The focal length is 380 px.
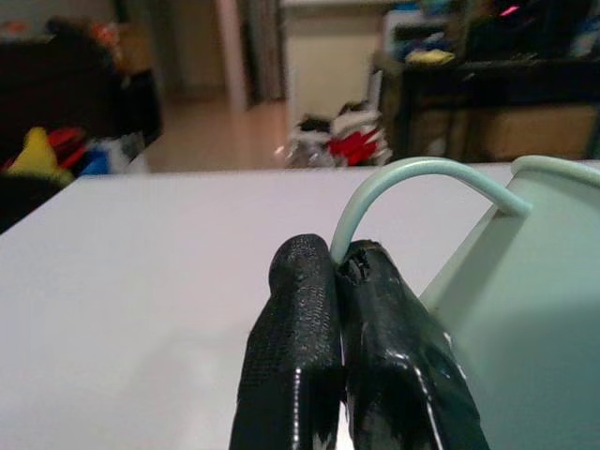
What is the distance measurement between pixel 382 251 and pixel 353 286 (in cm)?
1.3

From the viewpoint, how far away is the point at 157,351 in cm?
27.2

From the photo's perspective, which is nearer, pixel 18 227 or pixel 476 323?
pixel 476 323

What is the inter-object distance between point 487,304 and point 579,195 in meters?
0.035

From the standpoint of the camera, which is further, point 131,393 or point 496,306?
point 131,393

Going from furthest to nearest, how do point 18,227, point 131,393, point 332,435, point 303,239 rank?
point 18,227 > point 131,393 > point 303,239 > point 332,435

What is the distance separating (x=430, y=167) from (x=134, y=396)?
0.236 m

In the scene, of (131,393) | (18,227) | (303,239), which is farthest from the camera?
(18,227)

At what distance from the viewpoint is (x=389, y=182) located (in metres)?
0.092

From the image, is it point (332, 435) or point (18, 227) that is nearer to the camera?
point (332, 435)

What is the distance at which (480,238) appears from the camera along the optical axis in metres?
0.108

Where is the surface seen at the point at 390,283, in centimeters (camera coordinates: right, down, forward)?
(1.7, 1.1, 7.3)

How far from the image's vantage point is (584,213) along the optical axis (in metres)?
0.090

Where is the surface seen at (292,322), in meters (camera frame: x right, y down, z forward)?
(-0.002, 0.016, 0.064)

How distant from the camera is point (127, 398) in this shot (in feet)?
0.781

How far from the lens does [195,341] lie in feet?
0.913

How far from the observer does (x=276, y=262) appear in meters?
0.084

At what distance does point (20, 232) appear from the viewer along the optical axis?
437 mm

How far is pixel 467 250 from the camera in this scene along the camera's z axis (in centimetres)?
11.0

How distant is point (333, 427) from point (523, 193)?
83 millimetres

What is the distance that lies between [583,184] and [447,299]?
45 mm

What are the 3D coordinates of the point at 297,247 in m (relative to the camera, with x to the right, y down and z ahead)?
(-0.001, 0.005, 0.083)
